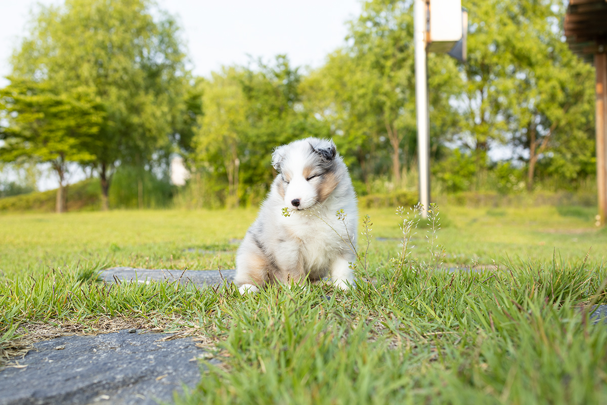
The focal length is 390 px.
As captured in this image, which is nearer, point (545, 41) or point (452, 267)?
point (452, 267)

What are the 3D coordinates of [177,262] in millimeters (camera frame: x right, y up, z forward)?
(-1419, -677, 4441)

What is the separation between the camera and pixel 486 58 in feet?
57.9

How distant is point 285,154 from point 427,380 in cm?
172

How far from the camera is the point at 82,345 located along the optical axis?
2002 mm

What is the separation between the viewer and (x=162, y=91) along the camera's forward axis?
2486cm

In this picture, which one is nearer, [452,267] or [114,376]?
[114,376]

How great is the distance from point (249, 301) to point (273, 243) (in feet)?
1.44

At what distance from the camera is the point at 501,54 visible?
679 inches

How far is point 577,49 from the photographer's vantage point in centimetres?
877

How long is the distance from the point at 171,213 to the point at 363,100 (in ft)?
31.5

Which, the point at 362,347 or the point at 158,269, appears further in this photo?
the point at 158,269

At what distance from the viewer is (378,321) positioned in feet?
6.57

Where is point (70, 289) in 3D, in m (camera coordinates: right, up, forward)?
(-1.55, -0.58, 2.62)

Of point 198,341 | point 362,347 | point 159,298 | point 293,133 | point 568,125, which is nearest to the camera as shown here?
point 362,347

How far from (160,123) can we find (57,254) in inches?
754

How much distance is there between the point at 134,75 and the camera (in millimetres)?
22844

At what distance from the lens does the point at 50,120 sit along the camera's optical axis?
66.3ft

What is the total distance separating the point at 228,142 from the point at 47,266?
45.4 feet

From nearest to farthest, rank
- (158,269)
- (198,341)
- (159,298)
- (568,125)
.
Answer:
(198,341) → (159,298) → (158,269) → (568,125)

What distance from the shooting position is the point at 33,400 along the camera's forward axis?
4.78ft

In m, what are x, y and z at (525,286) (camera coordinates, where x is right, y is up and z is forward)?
(1.22, -0.46, 2.16)

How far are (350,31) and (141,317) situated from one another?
18.1 metres
